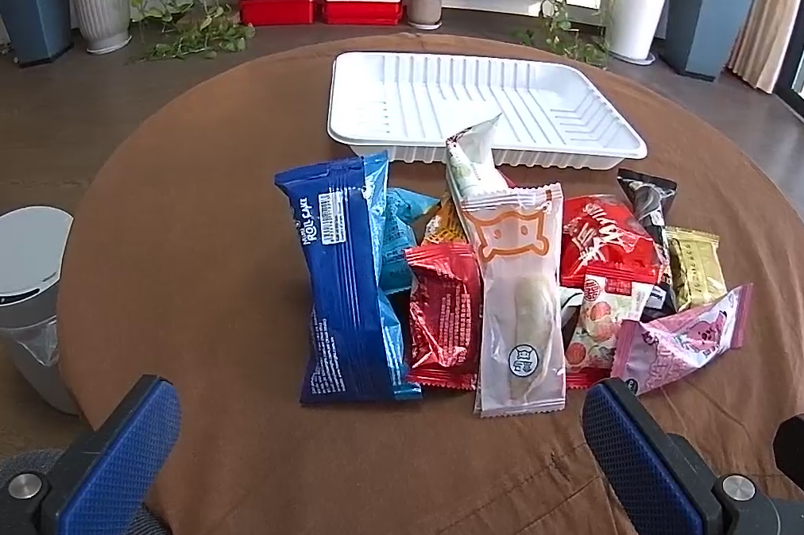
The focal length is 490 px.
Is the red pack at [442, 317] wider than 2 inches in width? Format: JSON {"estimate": false}
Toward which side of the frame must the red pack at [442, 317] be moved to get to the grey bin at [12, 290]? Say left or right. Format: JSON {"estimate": "left"}
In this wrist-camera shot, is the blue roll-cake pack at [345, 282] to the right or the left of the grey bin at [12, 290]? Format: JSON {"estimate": "right"}
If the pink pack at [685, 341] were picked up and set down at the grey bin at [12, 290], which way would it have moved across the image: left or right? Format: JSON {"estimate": "left"}
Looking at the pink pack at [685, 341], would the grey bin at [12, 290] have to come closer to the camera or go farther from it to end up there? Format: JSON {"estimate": "closer"}
